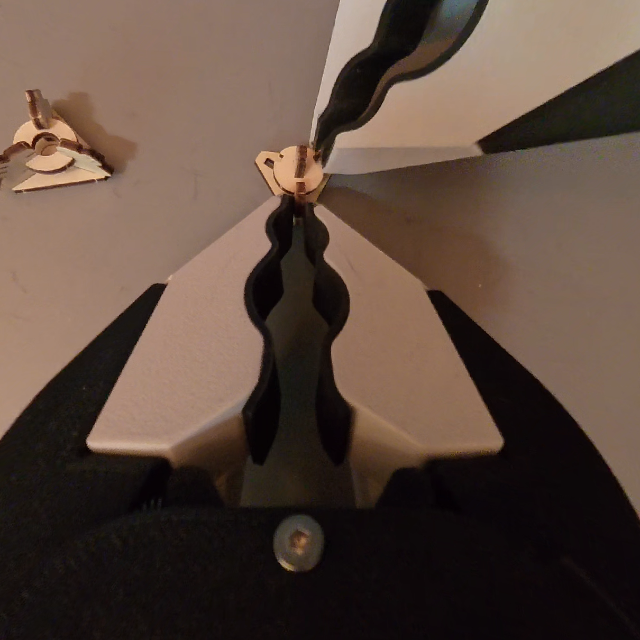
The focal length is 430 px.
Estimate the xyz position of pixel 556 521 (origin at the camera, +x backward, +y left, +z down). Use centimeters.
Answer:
(-6.2, -3.1, 2.5)

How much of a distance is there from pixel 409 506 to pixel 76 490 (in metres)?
0.045

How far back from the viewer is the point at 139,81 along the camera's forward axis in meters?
0.137

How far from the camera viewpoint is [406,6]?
0.088 m

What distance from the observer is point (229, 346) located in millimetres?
83

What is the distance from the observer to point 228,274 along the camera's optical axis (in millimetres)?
99

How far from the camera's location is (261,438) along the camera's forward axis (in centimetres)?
7.6

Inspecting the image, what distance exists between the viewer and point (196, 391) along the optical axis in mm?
75

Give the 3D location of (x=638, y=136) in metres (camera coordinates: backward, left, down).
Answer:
(-0.205, -0.158, -0.094)

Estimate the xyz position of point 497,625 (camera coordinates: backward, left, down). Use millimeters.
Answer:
(-51, -18, 30)

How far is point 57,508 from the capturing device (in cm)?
6.1

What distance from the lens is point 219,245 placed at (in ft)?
0.349

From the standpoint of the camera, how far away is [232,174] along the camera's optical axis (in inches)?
5.72
